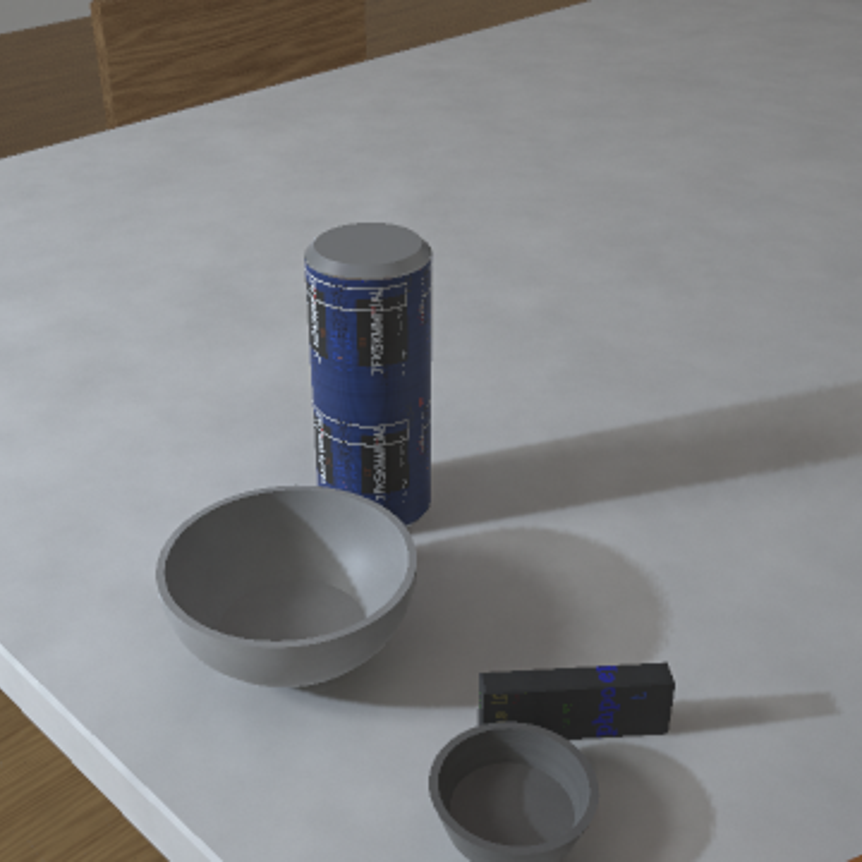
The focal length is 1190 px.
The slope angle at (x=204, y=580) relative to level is 56 deg.
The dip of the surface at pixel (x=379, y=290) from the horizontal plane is 89 deg.
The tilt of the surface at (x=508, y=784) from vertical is 90 deg.
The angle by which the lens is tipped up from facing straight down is 58 deg.
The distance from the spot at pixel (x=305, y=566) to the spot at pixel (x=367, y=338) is 4 inches.
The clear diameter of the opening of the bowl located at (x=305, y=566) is 4 inches.
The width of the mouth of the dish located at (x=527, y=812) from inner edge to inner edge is 2 inches.
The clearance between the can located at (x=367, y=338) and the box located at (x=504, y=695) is 5 inches.
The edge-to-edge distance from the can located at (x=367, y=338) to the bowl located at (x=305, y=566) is 1 inch.
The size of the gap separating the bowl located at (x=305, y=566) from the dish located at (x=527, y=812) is 2 inches.
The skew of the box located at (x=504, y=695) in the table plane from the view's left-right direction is 5 deg.
